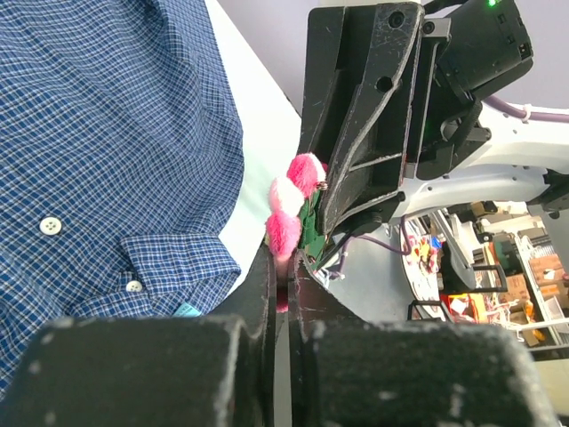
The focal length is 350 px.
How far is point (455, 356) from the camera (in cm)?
3.2
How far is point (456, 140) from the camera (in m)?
0.298
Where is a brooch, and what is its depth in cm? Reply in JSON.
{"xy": [290, 207], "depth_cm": 13.1}
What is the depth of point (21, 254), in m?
0.230
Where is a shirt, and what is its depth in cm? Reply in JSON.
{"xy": [107, 150], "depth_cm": 29.8}
